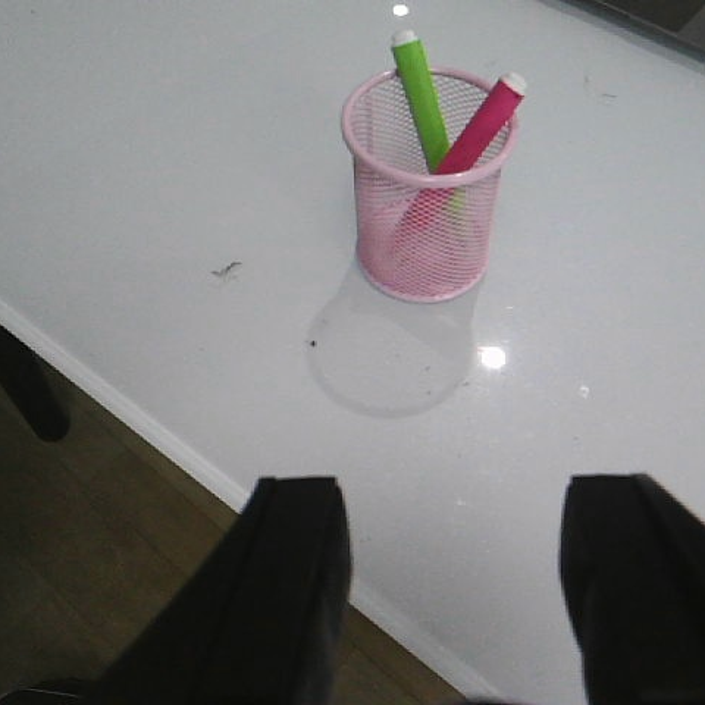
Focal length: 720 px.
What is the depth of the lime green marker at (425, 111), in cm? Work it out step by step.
Actual size: about 6.6 cm
Edge pixels: (402, 32), (440, 160)
Size in pixels = sqrt((440 - 402)^2 + (160 - 32)^2) = 134 px
Distance = focal length * actual size / size in pixels = 720 * 6.6 / 134 = 35.5 cm
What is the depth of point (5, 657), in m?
1.032
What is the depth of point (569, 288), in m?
0.431
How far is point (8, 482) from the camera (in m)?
1.180
